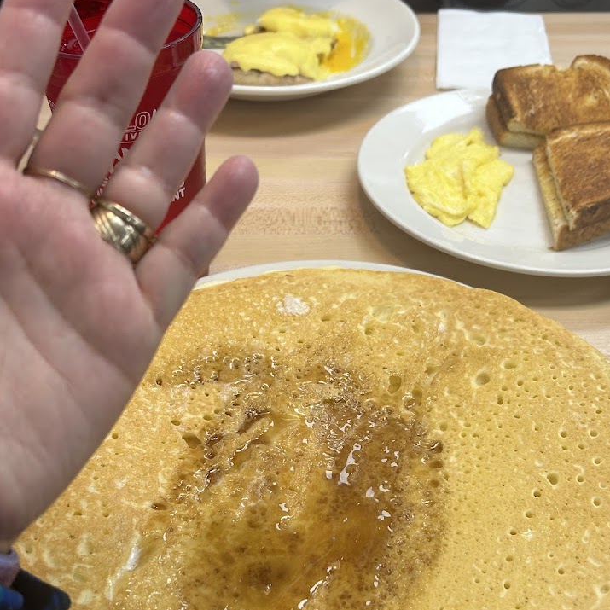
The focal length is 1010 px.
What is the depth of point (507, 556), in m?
0.46
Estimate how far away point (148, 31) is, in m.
0.41
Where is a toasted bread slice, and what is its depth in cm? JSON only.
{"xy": [570, 98], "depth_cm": 77.1}
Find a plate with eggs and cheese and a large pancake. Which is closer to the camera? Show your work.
Plate with eggs and cheese: at (304, 30), depth ≈ 84.8 cm
Large pancake: at (361, 534), depth ≈ 47.0 cm
Compare the depths: 47.0 < 84.8
Answer: large pancake
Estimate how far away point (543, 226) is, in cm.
67.5
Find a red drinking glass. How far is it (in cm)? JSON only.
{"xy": [154, 87], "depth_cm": 54.6}
